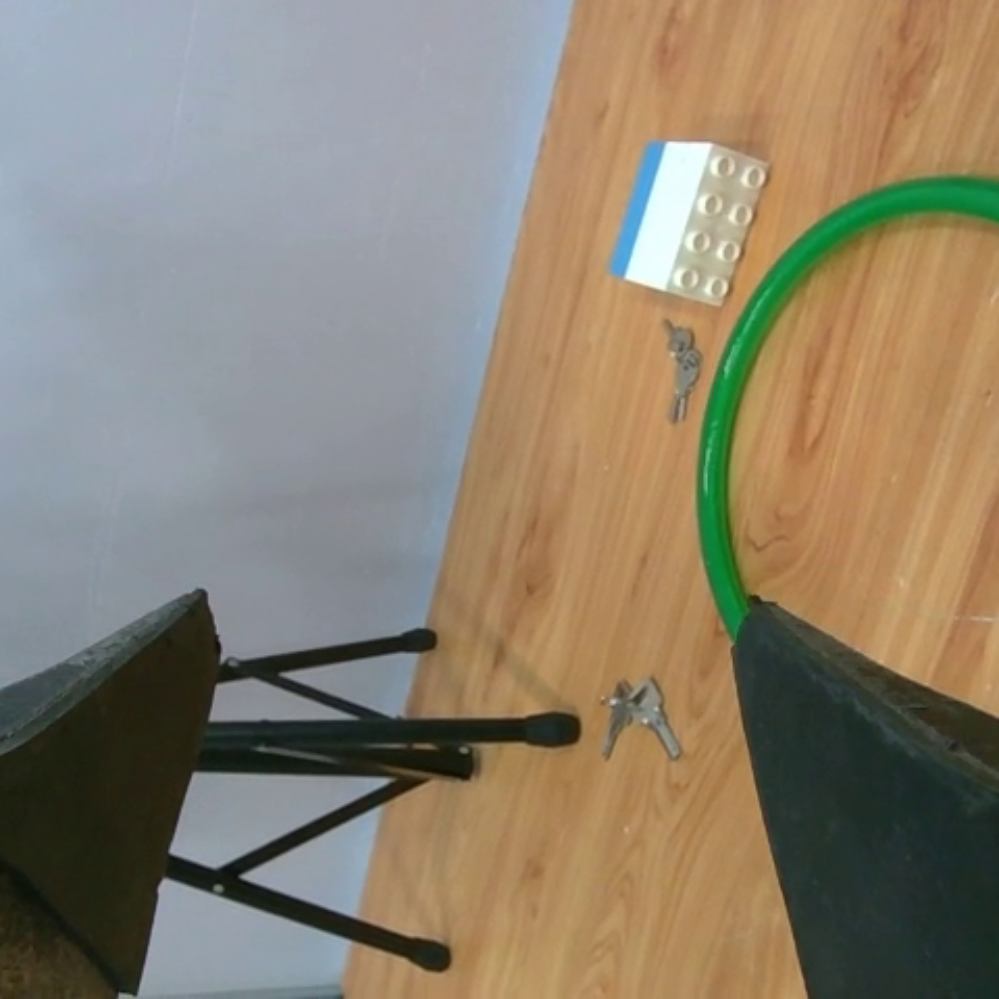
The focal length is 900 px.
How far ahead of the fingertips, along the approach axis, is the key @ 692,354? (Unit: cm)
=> Approx. 24.1 centimetres.
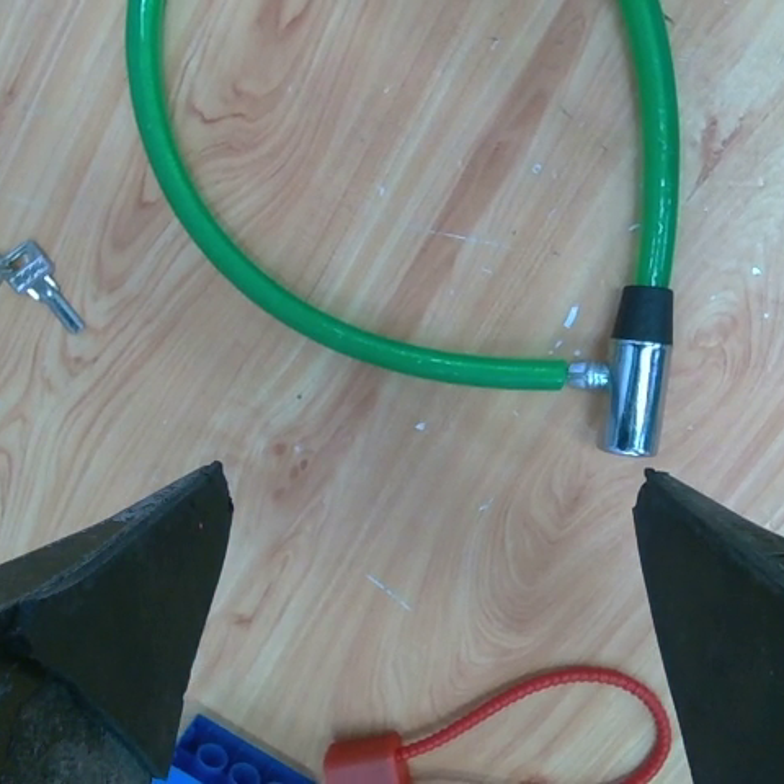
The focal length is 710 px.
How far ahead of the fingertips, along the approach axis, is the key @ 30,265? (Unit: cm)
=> Approx. 13.9 centimetres.
